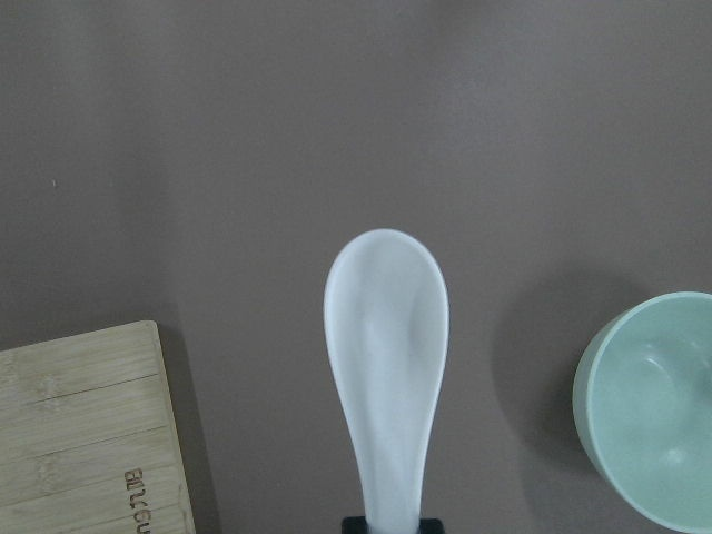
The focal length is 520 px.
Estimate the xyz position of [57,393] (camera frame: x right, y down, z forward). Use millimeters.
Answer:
(-174, 72, 300)

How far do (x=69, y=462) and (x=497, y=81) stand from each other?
1.211 ft

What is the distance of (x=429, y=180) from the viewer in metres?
0.356

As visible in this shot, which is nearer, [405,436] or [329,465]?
[405,436]

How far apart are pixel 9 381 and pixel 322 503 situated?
198 millimetres

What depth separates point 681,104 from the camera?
0.381 metres

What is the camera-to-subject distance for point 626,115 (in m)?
0.376

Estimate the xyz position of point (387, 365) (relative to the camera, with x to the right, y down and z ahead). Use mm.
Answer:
(10, 30, 163)

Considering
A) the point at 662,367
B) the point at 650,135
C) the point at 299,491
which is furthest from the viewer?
the point at 650,135

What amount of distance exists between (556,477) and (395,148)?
0.793 ft

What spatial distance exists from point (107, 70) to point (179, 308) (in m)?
0.169

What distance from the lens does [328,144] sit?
1.159 feet

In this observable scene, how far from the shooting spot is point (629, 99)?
14.89 inches

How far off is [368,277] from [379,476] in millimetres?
71

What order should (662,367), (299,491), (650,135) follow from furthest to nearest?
(650,135), (662,367), (299,491)

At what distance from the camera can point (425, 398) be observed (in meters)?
0.160

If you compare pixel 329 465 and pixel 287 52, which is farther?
pixel 287 52

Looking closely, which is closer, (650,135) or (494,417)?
(494,417)

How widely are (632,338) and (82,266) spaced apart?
354 mm

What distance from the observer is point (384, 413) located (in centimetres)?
15.7

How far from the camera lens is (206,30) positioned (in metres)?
0.357

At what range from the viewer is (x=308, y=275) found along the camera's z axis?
1.113 ft

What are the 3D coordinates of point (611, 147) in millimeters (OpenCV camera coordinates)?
(183, -88, 371)
